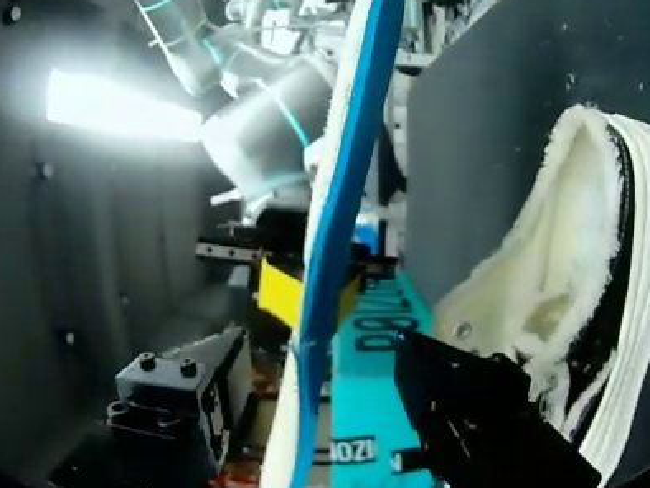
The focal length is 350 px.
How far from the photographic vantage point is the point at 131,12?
2472mm

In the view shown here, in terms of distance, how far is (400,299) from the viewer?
0.610 metres

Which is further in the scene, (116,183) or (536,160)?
(116,183)

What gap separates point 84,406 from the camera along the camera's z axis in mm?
2603

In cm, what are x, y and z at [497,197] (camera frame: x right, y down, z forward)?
(16.7, -4.3, 30.8)

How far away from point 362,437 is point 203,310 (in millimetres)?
4696

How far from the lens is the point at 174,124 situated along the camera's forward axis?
2737mm

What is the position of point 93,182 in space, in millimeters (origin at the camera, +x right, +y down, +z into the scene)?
(-2196, -536, 2740)

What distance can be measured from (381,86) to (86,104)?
2215mm

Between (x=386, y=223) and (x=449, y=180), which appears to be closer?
(x=449, y=180)

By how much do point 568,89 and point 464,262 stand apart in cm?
26.0

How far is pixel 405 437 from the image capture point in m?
0.408

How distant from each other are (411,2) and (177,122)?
7.731 feet

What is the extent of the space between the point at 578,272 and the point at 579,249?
0.041 ft

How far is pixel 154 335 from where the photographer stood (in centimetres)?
399.0

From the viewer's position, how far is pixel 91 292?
2840 millimetres

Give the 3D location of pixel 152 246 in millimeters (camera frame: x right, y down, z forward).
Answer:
(-2093, 65, 3891)

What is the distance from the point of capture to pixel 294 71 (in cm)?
35.9

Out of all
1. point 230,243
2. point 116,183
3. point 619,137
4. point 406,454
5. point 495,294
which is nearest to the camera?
point 619,137

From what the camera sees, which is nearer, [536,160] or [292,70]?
[536,160]

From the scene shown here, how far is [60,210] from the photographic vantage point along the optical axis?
235.7cm

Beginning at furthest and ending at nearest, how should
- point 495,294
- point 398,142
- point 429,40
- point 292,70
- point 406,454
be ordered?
point 429,40 > point 398,142 > point 406,454 > point 292,70 > point 495,294

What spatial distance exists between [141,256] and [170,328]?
44.55 inches
